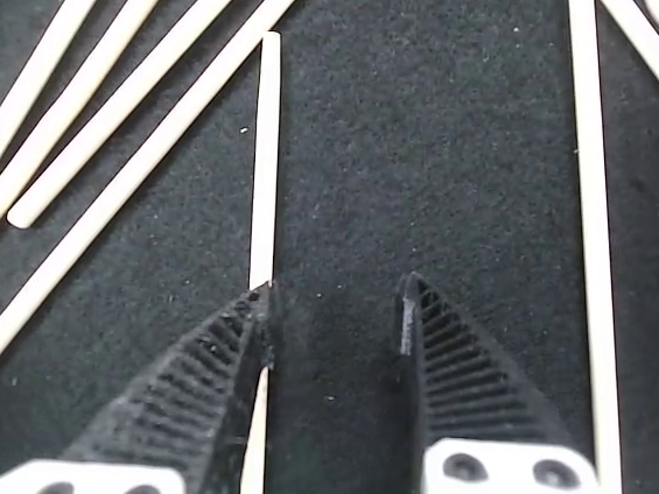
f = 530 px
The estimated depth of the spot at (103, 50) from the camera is 14 cm.
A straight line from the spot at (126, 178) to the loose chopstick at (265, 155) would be 4 cm long.
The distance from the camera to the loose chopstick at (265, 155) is 14 cm.
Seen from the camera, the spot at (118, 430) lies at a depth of 9 cm.
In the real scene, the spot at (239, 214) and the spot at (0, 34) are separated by 8 cm, point to point.
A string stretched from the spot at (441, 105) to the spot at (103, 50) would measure 9 cm.
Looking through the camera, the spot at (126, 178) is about 14 cm away.
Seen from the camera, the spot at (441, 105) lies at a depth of 14 cm.
